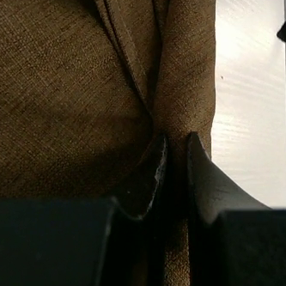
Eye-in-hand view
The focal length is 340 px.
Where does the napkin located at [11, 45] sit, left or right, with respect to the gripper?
left
